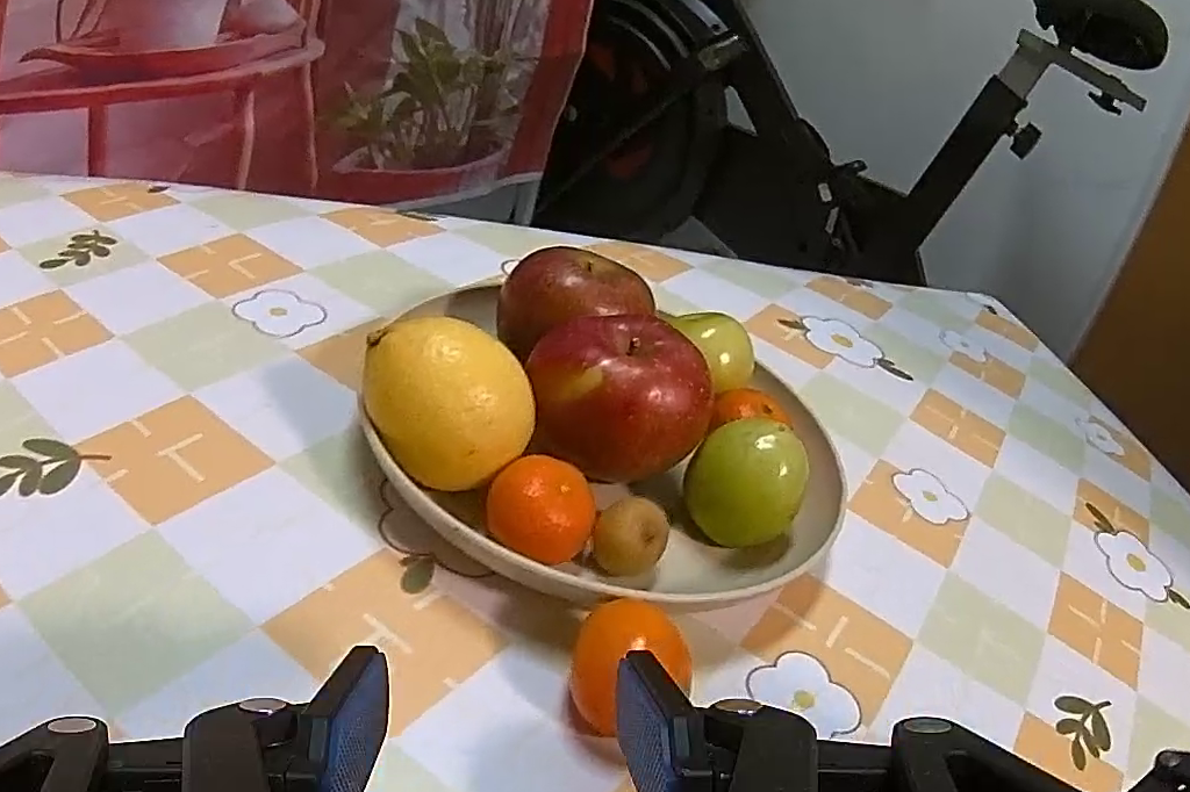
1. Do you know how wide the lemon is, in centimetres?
5.2 centimeters
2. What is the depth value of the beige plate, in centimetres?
30.5 centimeters
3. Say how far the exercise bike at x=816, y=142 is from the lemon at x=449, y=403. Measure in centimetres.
98.9 centimeters
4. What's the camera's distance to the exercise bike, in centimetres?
105.8 centimeters
